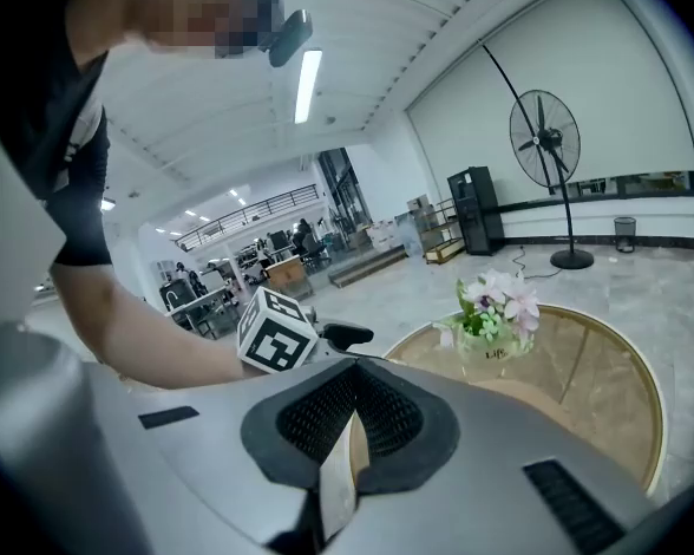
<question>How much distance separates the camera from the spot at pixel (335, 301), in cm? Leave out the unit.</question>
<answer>250.5</answer>
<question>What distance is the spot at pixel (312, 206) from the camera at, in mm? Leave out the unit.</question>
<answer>4532</answer>
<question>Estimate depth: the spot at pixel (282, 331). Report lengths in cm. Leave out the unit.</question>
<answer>17.5</answer>
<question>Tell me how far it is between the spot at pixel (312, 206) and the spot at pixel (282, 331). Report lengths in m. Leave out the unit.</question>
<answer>4.857</answer>
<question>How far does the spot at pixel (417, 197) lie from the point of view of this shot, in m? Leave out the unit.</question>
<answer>3.063</answer>
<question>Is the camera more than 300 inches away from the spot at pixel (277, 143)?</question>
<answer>no</answer>
